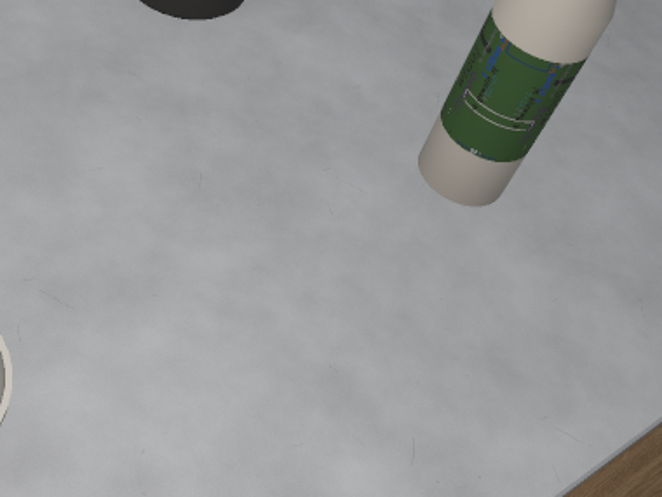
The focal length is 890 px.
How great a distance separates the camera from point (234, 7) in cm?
62.6

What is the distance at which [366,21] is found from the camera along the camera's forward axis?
67.2cm

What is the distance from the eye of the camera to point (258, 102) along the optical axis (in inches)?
22.90

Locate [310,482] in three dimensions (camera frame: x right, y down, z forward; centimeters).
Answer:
(-0.9, 11.1, 41.8)

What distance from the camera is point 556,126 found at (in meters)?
0.654

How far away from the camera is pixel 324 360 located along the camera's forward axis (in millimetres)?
466

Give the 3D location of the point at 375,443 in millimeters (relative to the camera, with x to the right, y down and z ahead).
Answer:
(22, 98, 442)

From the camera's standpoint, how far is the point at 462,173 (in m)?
0.556

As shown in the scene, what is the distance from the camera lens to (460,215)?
56.7cm

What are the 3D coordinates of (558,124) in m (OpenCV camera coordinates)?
(0.163, -0.088, 0.656)

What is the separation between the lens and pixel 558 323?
1.741ft

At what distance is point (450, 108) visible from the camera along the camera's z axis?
0.545 meters
